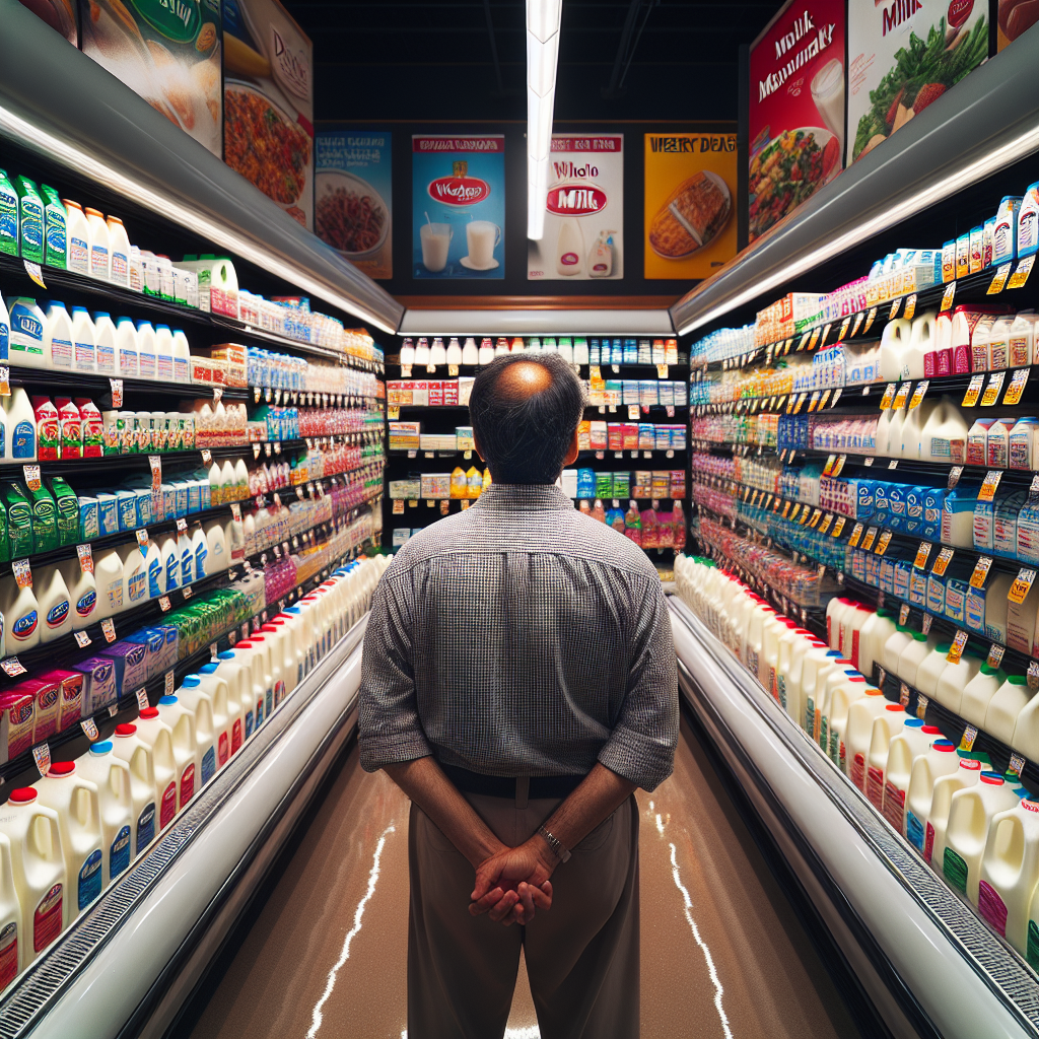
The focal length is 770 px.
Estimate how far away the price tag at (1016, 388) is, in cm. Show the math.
Edges: (1023, 368), (1009, 404)
Real size ≈ 10.6 cm
Size in the image = sqrt((1023 - 1009)^2 + (404 - 368)^2) = 39 px
Distance = focal length * real size / size in the image = 770 * 10.6 / 39 = 209.3 cm
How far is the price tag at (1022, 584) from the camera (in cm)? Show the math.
Edges: (1029, 569), (1014, 602)
Real size ≈ 9.8 cm
Size in the image = sqrt((1029 - 1014)^2 + (602 - 569)^2) = 36 px
Distance = focal length * real size / size in the image = 770 * 9.8 / 36 = 209.6 cm
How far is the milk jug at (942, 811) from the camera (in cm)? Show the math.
Edges: (968, 758), (927, 862)
Real size ≈ 30.8 cm
Size in the image = sqrt((968 - 927)^2 + (862 - 758)^2) = 112 px
Distance = focal length * real size / size in the image = 770 * 30.8 / 112 = 211.8 cm
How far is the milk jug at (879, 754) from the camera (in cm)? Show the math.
Edges: (899, 703), (869, 800)
Real size ≈ 33.4 cm
Size in the image = sqrt((899 - 869)^2 + (800 - 703)^2) = 102 px
Distance = focal length * real size / size in the image = 770 * 33.4 / 102 = 252.1 cm
